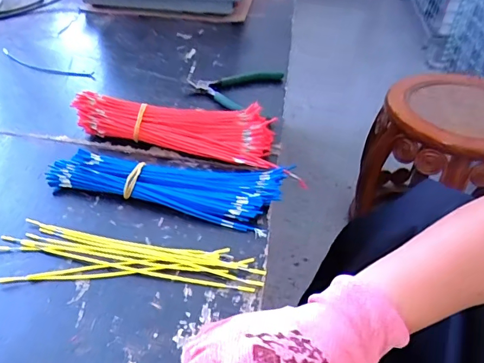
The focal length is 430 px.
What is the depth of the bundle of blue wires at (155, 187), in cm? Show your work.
Edge pixels: (45, 177), (279, 199)
True size ≈ 26.5 cm
Apparent size = √((279 - 45)² + (199 - 177)²) = 235 px
Depth = focal length · true size / apparent size = 430 · 26.5 / 235 = 48.5 cm
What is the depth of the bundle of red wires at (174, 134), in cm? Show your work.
Edge pixels: (77, 121), (274, 137)
True size ≈ 25.2 cm
Apparent size = √((274 - 77)² + (137 - 121)²) = 198 px
Depth = focal length · true size / apparent size = 430 · 25.2 / 198 = 54.7 cm
